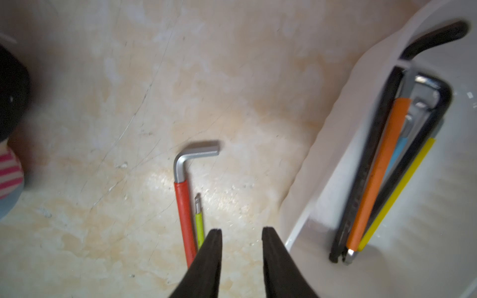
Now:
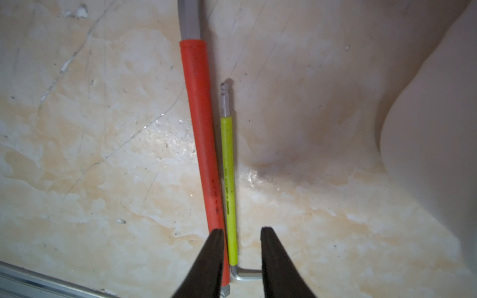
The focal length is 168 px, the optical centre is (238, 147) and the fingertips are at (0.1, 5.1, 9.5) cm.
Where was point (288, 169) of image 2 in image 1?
[235, 237]
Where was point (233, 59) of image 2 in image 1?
[201, 185]
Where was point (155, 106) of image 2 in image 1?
[159, 206]
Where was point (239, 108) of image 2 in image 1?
[205, 206]
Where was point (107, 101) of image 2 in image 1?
[132, 205]
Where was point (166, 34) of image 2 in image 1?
[167, 174]
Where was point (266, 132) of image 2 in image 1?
[221, 218]
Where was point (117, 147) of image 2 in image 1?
[134, 229]
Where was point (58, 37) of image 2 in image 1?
[109, 176]
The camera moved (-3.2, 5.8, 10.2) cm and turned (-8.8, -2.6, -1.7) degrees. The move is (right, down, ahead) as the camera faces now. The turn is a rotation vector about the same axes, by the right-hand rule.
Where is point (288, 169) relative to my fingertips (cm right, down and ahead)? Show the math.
Match in image 1: (235, 237)
Lens distortion: small
Without the rotation = (235, 237) rotated by (8.8, 2.6, 1.7) degrees = (240, 206)
Parallax in x = 240 − 288 = -48 px
Pixels from centre = 240 − 238 = 2 px
Depth = (focal length × move right − pixels from centre × move ahead) / parallax = (168 × (-3.2) − 2 × 10.2) / (-48) = (-537.6 − 20.4) / (-48) = -558 / (-48) = 11.6 cm
Right of the camera = (x − centre x) × depth / focal length = (288 − 238) × 11.6 / 168 = 3.5 cm
Down from the camera = (y − centre y) × depth / focal length = (169 − 147) × 11.6 / 168 = 1.5 cm
From the fingertips = (right, down, depth) − fingertips = (3.5, 1.5, 11.6) − (0.1, 5.1, 9.5) = (3.4, -3.6, 2.1) cm
If I closed now, would that point be between the fingertips? no
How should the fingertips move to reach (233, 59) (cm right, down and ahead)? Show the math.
Match in image 1: (201, 185)
Lens distortion: small, but non-square pixels can throw off triangulation
Depth ≈ 10.0 cm
Right of the camera ≈ -0.3 cm
Down from the camera ≈ -4.9 cm
From the fingertips = (right, down, depth) − fingertips = (-0.3, -4.9, 10.0) − (0.1, 5.1, 9.5) = (-0.4, -10.0, 0.5) cm
If I closed now, would that point be between the fingertips? no
